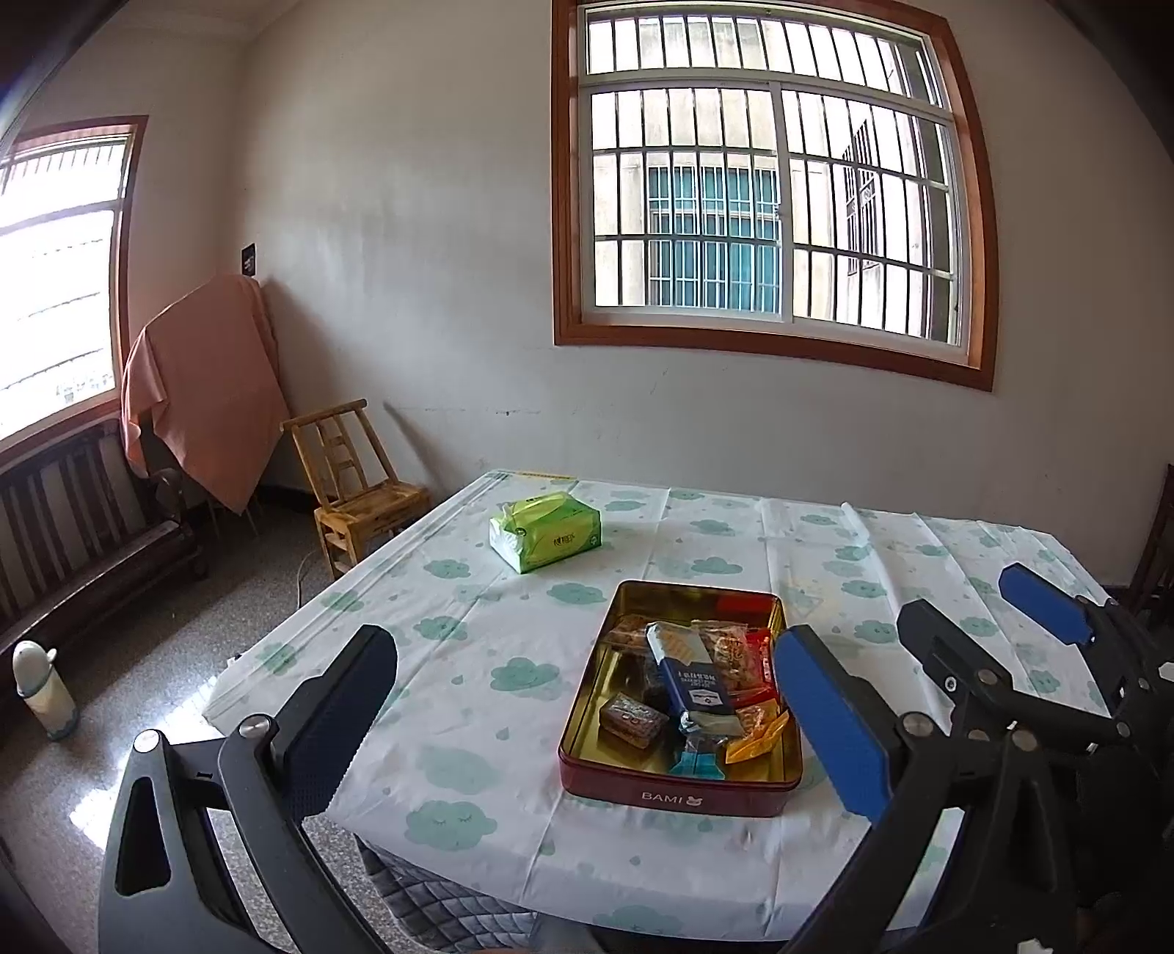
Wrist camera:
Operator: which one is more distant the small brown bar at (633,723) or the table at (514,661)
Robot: table
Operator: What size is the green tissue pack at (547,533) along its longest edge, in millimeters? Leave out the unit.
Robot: 157
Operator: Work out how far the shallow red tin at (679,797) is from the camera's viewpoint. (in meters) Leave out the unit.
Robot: 0.261
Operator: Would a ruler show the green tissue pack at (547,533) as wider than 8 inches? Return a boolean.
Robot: false
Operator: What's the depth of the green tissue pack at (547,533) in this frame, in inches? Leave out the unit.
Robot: 23.5
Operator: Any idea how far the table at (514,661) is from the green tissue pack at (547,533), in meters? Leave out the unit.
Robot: 0.203
